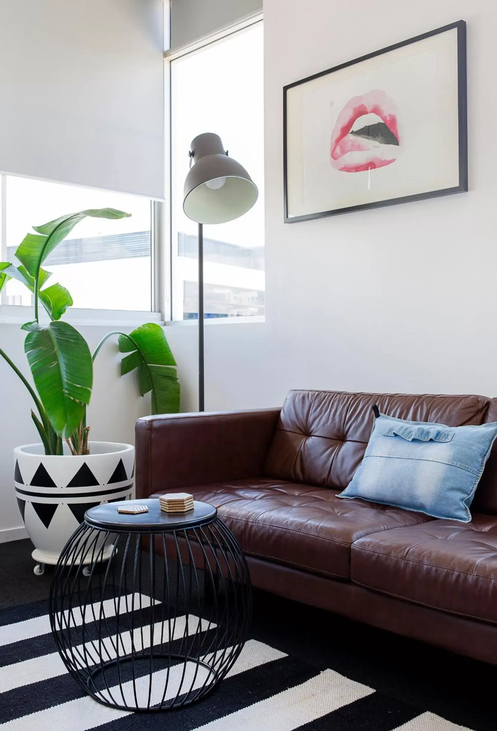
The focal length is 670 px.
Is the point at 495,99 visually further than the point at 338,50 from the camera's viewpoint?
No

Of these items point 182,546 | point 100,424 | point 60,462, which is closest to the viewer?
point 182,546

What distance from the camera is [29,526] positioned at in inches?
111

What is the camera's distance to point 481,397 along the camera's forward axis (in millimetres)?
2348

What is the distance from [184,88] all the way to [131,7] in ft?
1.72

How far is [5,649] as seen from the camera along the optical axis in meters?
2.02

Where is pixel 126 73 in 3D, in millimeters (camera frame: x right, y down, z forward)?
(-706, -1687, 3867)

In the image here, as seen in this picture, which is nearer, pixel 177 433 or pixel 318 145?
pixel 177 433

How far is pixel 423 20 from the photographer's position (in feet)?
9.20

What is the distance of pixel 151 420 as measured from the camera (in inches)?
101

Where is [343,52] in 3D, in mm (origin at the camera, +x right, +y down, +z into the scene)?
(438, -1449, 3094)

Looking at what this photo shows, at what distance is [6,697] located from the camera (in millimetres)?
1726

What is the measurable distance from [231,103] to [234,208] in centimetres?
103

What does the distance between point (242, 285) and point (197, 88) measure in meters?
1.28

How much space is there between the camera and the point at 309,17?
127 inches

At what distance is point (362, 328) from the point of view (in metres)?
3.02

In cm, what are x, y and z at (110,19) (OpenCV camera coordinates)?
(-78, -196, 379)

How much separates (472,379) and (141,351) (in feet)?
5.86

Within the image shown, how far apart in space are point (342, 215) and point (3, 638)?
7.20 feet

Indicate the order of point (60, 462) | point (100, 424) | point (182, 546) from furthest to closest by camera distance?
point (100, 424) → point (60, 462) → point (182, 546)

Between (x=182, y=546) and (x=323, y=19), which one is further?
(x=323, y=19)

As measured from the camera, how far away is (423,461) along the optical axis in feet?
6.88

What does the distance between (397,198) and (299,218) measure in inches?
21.5
